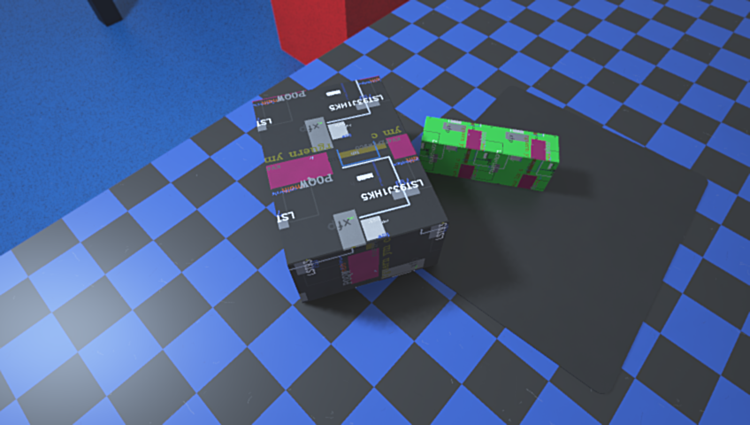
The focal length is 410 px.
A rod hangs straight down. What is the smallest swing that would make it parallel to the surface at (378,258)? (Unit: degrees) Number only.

0

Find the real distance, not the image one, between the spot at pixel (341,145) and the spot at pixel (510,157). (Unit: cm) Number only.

15.2

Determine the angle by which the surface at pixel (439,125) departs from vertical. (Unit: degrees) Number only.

90

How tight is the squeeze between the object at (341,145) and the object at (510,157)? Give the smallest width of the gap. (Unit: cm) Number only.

2.0

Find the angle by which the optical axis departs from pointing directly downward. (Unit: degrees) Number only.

33

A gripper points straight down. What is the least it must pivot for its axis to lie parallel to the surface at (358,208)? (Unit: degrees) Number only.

90

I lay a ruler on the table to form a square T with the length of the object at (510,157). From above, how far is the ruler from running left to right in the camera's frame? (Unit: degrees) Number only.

78

